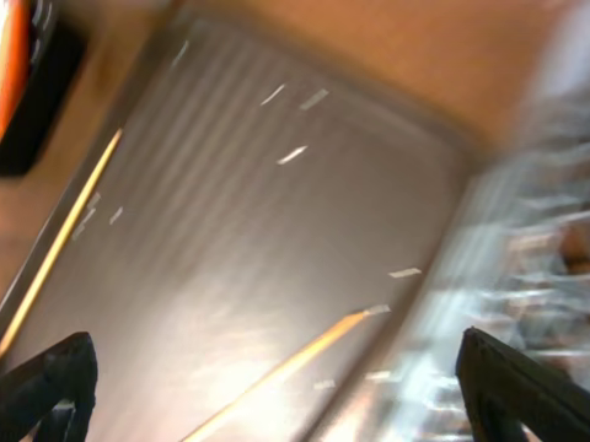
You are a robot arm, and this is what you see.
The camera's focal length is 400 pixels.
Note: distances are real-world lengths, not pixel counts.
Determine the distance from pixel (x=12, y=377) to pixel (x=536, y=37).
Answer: Pixel (x=536, y=37) lies at a distance from pixel (x=12, y=377) of about 0.331 meters.
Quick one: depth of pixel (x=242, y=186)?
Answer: In this image, the depth of pixel (x=242, y=186) is roughly 0.318 meters.
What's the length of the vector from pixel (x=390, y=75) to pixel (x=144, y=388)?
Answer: A string stretched from pixel (x=390, y=75) to pixel (x=144, y=388) would measure 0.321 meters.
